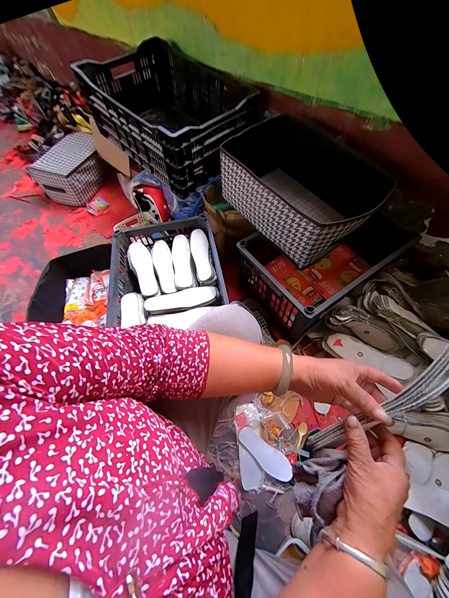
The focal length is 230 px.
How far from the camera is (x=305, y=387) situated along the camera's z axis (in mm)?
314

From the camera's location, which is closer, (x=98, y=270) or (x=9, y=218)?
(x=98, y=270)

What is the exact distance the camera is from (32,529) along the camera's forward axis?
125mm

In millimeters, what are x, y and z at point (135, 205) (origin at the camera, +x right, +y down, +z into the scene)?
(-473, -492, 1196)

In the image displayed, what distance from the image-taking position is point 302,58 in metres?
0.668

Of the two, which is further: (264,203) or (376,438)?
(264,203)

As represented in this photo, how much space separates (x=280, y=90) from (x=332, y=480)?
1.056 m

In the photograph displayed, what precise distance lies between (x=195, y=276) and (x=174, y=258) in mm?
117

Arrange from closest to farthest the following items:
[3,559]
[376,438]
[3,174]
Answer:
[3,559], [376,438], [3,174]

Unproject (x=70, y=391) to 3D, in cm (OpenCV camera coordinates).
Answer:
(-13.5, 8.1, 19.9)

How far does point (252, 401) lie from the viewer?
74.4 centimetres

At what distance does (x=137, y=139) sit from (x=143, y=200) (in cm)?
31.1

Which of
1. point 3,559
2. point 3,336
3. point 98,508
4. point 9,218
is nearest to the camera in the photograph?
point 3,559

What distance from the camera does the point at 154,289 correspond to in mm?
826

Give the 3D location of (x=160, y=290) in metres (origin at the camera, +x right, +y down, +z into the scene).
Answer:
(-0.219, -0.030, 0.770)

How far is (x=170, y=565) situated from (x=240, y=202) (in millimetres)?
773

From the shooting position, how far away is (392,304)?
67.4 centimetres

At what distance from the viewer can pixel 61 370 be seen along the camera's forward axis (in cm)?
19.3

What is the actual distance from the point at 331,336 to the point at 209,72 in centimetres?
106.0

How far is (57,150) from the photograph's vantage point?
138.6 cm

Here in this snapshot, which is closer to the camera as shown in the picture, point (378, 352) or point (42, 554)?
point (42, 554)

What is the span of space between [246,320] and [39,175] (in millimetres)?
1598

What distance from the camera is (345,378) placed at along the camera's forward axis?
29.1 cm
